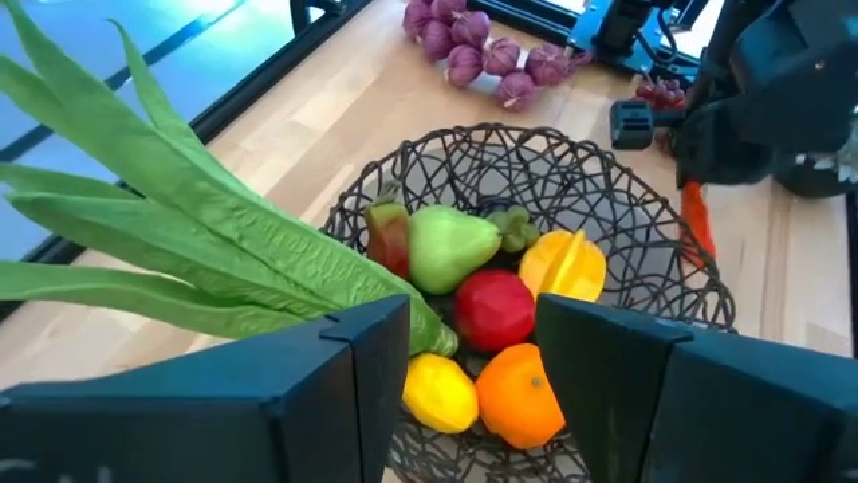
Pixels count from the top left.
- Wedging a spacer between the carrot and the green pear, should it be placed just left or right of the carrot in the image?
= left
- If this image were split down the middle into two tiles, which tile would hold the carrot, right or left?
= right
